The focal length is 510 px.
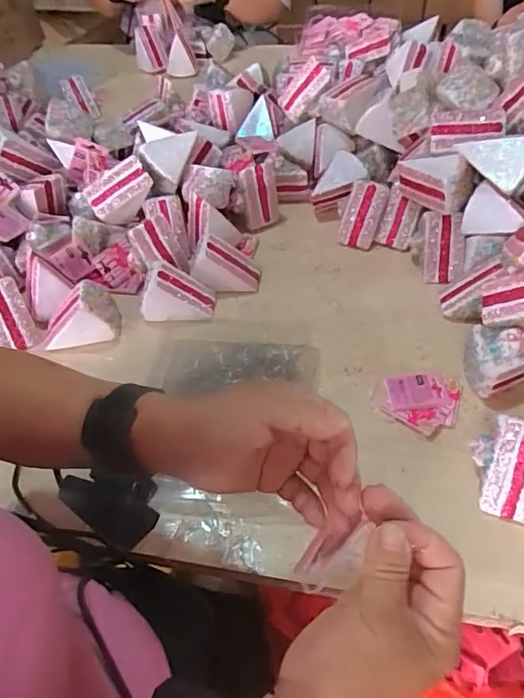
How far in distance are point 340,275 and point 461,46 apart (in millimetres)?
380

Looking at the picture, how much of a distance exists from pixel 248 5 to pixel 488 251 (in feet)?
3.535

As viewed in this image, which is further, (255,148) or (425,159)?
(255,148)

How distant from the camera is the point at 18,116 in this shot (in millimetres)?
1053

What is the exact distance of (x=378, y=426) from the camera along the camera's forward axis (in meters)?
0.548

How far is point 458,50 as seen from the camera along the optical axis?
73.7cm

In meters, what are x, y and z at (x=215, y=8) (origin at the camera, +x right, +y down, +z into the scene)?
(-0.120, -0.878, 1.312)

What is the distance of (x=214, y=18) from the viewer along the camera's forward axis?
1.355 meters

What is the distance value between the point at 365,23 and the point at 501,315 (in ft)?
3.183

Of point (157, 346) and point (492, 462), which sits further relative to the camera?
point (157, 346)

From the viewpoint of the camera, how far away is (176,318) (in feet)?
2.242

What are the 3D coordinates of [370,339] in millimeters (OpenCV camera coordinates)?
(135, -12, 630)

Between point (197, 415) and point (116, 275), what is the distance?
0.475 meters

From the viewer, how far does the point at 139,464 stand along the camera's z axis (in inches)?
13.37

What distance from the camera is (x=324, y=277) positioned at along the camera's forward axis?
714 mm

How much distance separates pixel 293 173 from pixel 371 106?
15.4 centimetres

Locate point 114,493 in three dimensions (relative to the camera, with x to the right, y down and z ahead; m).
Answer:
(-0.100, 0.097, 0.343)

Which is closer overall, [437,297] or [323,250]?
[437,297]

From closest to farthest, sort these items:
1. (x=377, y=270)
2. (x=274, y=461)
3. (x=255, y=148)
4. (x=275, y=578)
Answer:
(x=274, y=461), (x=275, y=578), (x=377, y=270), (x=255, y=148)

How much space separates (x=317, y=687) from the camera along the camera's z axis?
0.247 m

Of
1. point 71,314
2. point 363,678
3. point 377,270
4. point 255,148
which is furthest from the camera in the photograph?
point 255,148

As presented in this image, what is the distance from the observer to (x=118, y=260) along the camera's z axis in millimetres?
731

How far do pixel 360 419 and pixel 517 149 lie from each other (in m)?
0.361
